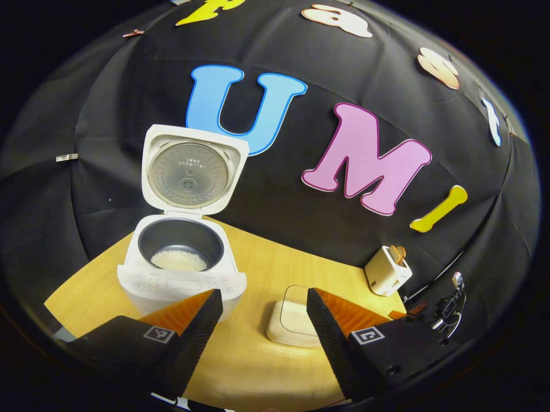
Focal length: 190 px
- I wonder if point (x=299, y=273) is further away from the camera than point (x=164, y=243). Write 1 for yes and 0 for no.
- 1
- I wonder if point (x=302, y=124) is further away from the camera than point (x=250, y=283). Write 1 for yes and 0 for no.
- 0
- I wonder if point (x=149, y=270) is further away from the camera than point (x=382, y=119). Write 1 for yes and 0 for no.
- 0
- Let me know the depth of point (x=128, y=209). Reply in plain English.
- 62.8cm or so.
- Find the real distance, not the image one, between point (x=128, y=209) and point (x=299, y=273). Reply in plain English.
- Best guess: 79.5cm.
